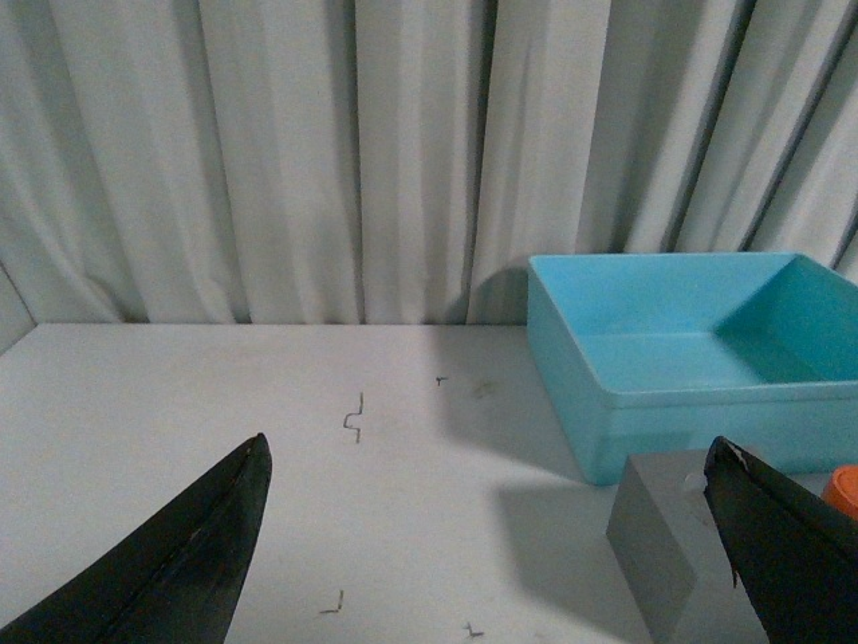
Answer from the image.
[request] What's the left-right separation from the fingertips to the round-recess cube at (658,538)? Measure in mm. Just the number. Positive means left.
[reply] -126
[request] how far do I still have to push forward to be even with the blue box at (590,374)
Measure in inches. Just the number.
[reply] 9.9
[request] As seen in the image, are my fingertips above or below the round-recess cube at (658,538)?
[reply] above
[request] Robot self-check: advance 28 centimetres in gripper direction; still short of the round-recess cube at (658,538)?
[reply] no
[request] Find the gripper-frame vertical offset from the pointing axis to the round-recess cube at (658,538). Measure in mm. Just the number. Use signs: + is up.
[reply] -192
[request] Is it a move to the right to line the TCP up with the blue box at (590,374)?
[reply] yes
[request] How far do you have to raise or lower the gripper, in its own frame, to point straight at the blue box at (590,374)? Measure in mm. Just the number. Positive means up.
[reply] -159
